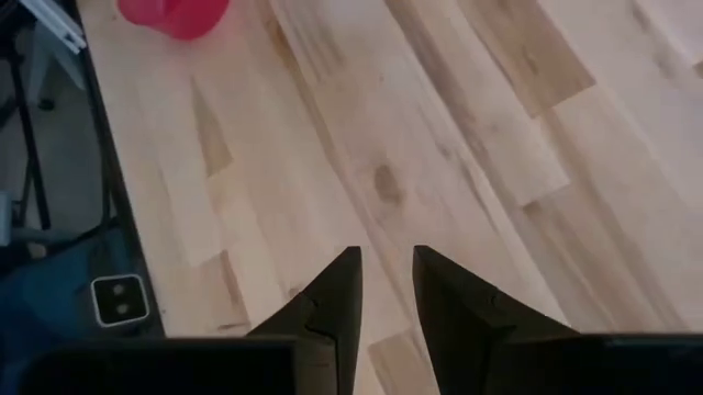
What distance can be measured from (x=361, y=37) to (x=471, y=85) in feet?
0.33

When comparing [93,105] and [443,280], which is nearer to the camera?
[443,280]

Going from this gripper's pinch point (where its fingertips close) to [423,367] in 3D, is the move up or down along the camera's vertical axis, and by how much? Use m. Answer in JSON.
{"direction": "down", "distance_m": 0.098}

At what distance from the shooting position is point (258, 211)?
1.019ft

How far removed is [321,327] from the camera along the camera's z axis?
0.197ft

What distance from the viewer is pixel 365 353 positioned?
0.26 m

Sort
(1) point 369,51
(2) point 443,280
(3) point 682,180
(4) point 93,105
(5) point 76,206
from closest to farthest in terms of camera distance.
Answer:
(2) point 443,280, (3) point 682,180, (1) point 369,51, (4) point 93,105, (5) point 76,206

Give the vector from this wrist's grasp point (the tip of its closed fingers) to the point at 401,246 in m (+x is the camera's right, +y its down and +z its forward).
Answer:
(0.021, 0.016, 0.153)

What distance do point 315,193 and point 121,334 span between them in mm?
209

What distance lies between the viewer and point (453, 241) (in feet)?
0.82

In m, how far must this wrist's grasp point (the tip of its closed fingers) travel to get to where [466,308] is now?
0.04

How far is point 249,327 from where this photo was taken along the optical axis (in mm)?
301

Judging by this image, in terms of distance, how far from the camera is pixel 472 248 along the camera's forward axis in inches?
9.62

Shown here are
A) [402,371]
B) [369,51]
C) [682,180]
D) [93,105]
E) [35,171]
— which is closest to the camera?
[682,180]

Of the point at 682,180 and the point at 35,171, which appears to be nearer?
the point at 682,180

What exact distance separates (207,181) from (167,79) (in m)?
0.13

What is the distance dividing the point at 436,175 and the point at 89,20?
1.532 ft

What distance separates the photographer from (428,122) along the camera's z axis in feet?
0.87

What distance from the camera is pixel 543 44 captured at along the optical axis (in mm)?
243

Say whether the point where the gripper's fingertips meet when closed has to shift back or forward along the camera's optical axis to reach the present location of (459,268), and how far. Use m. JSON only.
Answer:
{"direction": "back", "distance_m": 0.021}

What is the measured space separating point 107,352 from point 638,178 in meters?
0.27

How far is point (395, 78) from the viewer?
0.28m

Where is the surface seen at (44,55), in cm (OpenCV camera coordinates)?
(-170.1, -77.9, 192.5)

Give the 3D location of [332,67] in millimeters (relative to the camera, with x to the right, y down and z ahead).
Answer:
(-22, -111, 301)

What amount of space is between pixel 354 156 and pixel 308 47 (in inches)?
4.33

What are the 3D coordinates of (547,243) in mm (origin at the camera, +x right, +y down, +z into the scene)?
(121, 28, 228)

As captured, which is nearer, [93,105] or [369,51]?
[369,51]
